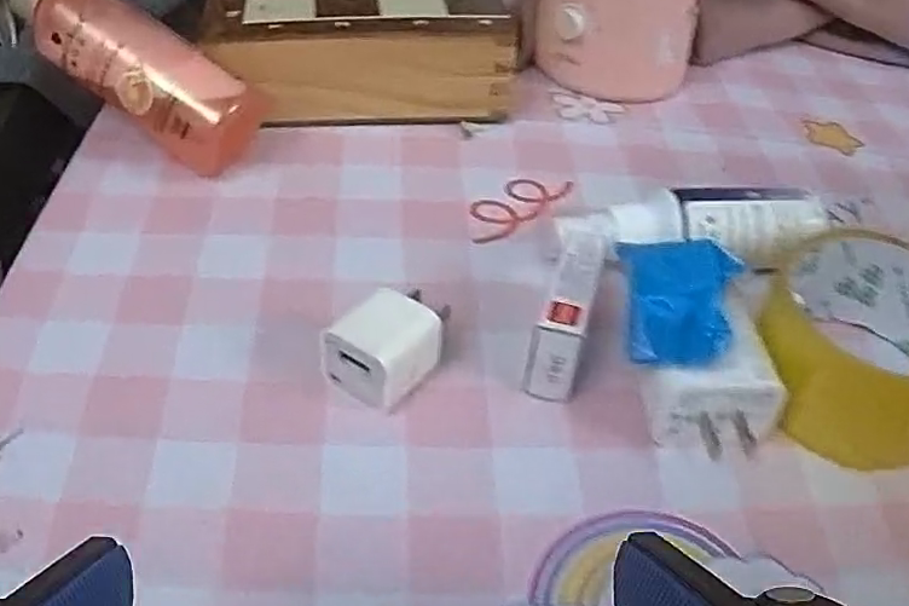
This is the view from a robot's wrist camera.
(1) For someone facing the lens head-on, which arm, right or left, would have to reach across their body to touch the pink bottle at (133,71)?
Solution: left
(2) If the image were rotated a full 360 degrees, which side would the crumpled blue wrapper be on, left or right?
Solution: right
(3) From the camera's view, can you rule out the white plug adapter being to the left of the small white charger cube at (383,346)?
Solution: yes
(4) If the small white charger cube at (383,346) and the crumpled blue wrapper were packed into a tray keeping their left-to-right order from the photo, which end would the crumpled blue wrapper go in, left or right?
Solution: right
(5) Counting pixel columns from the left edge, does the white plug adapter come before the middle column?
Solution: no
